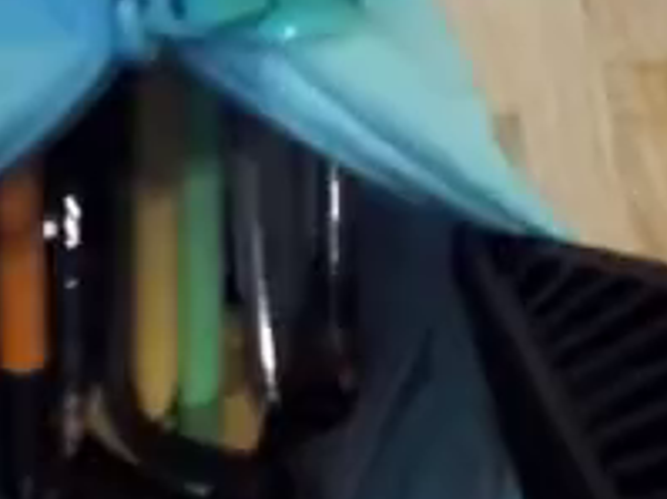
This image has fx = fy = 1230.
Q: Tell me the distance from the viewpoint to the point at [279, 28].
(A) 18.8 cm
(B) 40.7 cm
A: A
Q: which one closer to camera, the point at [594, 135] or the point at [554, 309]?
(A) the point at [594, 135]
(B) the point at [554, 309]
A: B
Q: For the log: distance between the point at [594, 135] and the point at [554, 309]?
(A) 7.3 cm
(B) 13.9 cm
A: B
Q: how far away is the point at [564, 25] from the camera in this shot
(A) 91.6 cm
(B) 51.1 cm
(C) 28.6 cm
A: C
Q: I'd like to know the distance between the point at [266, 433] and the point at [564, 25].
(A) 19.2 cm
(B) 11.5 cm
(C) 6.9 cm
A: B
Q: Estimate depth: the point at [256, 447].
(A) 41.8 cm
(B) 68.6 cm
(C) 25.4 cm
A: C
